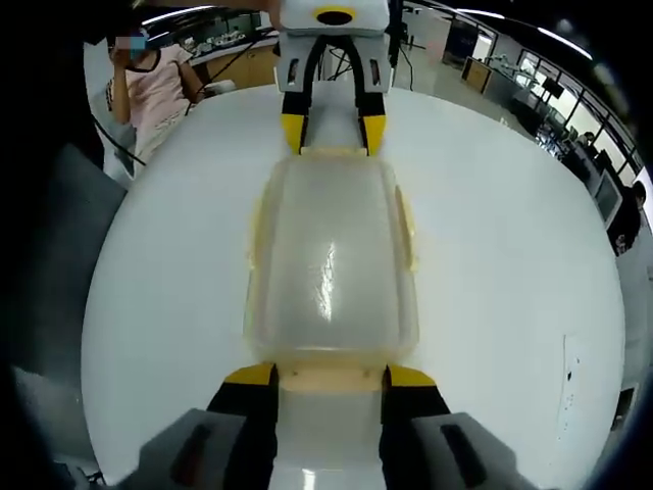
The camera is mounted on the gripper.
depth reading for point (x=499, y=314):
13 cm.
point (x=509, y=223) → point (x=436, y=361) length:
18 cm.
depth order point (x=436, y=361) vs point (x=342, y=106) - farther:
Point (x=342, y=106).
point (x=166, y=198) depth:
18 cm.
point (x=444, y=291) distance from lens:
14 cm.
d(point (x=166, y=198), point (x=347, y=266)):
21 cm.
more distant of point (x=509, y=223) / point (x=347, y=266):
Point (x=509, y=223).
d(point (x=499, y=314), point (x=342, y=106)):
32 cm.
